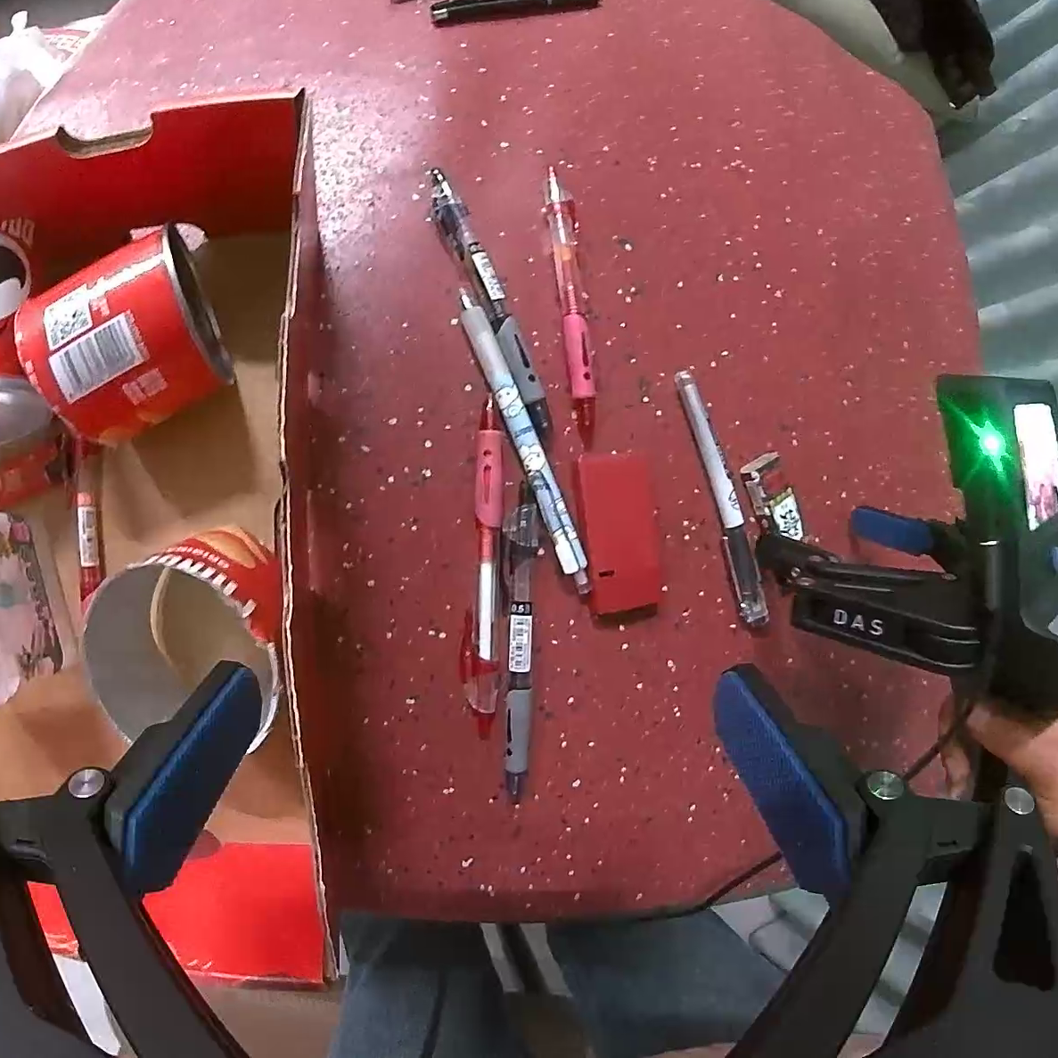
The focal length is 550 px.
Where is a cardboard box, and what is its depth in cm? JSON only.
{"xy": [225, 167], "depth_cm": 15.6}
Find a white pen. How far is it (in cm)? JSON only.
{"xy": [557, 520], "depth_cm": 22.5}
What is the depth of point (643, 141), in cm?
25.4
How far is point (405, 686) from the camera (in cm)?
21.9
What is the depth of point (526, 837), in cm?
22.7
